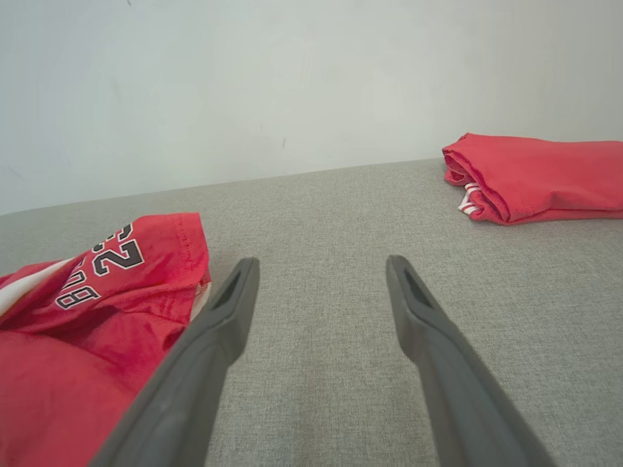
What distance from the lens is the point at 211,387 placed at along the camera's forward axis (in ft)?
0.230

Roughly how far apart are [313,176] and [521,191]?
250 millimetres

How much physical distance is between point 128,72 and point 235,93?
181 millimetres

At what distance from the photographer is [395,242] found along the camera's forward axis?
0.265 m

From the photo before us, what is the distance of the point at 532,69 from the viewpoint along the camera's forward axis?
0.483 m

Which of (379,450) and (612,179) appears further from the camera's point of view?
(612,179)

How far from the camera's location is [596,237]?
23.1cm

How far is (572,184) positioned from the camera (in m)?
0.253

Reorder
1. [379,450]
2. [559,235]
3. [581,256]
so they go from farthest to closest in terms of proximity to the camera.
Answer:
[559,235]
[581,256]
[379,450]

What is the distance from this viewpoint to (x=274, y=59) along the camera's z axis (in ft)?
1.720

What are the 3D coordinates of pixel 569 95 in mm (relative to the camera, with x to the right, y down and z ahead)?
(422, -227, 492)

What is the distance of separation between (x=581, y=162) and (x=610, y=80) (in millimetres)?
347

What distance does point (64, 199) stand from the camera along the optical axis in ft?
2.317

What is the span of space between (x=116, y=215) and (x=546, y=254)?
1.523 feet

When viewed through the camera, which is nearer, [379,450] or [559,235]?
[379,450]

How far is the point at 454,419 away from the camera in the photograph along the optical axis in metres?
0.057

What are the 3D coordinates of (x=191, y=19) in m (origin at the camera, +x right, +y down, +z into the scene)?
(-0.181, -0.323, 0.508)

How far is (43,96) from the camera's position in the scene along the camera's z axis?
594 mm

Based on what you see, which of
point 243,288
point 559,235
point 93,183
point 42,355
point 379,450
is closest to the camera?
point 243,288

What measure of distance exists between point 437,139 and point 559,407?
0.494 metres

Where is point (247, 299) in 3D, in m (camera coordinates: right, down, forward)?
(-0.019, 0.019, 0.094)

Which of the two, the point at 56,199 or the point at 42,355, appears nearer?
the point at 42,355

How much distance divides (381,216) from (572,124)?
1.529ft
